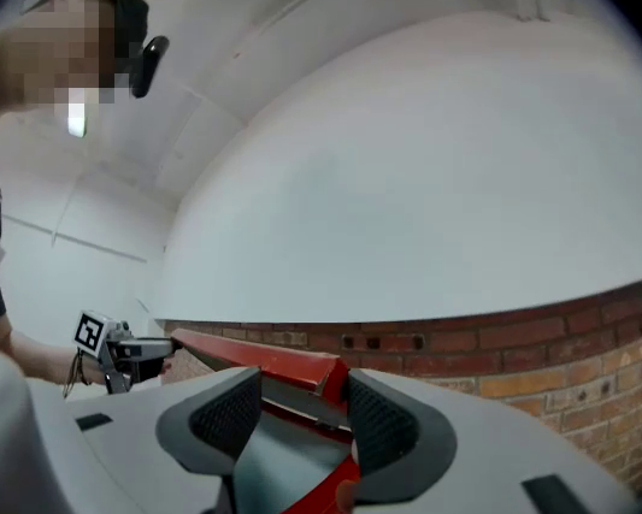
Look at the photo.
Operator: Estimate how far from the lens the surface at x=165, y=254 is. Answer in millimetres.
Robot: Looks like 1825 millimeters.
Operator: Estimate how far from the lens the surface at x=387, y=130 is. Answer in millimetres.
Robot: Looks like 506 millimeters.
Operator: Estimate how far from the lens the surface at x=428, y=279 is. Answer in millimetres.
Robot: Looks like 334 millimeters.
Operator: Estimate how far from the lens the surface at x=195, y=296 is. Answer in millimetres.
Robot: Looks like 912 millimeters.
